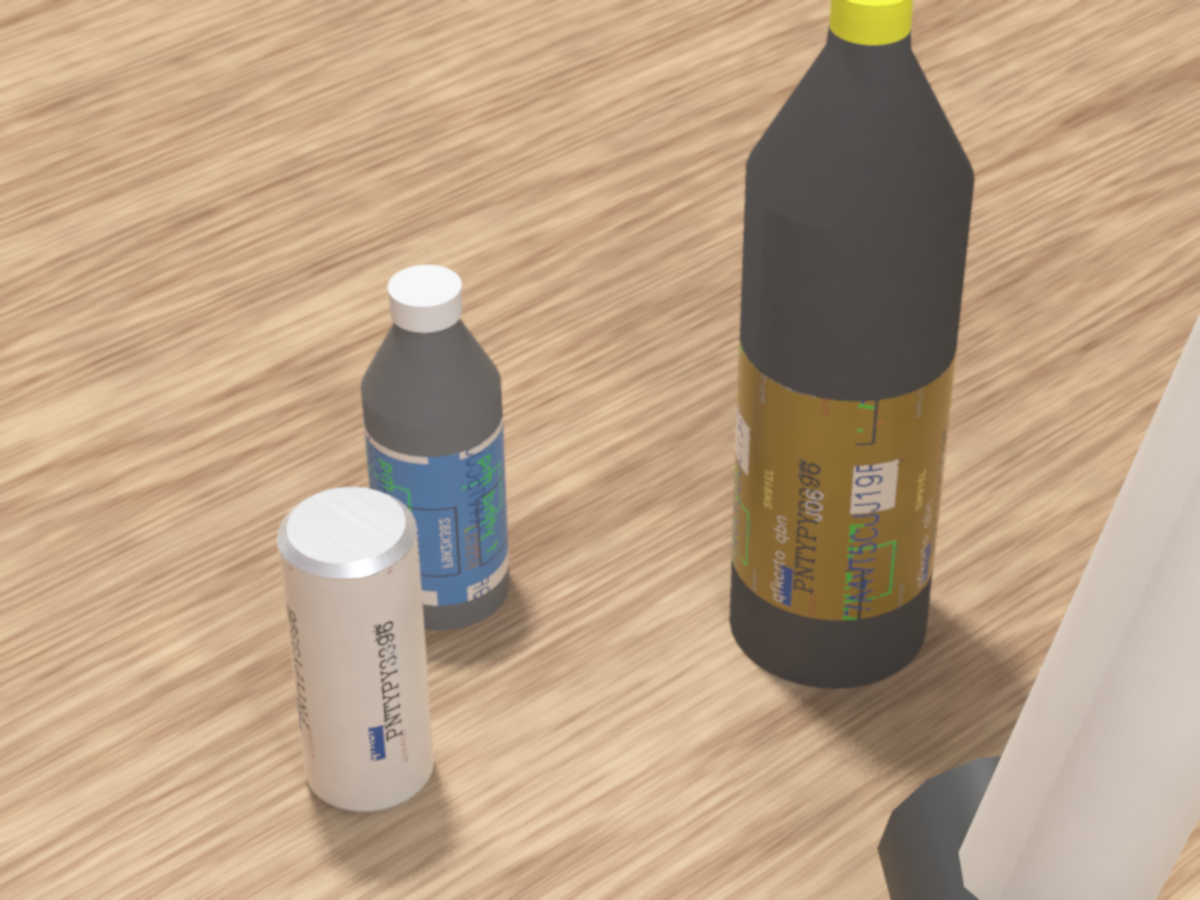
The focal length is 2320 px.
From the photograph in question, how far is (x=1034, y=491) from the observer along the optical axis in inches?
43.62

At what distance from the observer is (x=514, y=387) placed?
3.861ft

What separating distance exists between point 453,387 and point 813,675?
0.654 feet

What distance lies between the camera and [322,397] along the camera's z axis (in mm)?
1171

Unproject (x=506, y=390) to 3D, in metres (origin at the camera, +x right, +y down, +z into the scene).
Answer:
(-0.047, -0.030, 1.175)

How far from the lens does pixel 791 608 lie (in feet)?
3.218

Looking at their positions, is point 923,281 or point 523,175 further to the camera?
point 523,175

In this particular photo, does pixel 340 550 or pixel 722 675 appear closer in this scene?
pixel 340 550

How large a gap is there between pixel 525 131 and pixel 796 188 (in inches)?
20.97

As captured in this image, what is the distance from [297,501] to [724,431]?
0.212 m

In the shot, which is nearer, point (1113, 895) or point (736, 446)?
point (1113, 895)

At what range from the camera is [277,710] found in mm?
995

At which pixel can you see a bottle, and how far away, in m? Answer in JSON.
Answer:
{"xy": [846, 358], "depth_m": 0.895}

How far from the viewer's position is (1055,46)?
145.5 cm

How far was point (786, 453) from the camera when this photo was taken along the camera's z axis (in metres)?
0.934

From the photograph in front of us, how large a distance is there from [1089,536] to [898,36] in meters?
0.326

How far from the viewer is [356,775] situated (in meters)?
0.930

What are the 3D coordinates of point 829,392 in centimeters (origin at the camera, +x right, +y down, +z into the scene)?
(9.0, -2.2, 90.6)
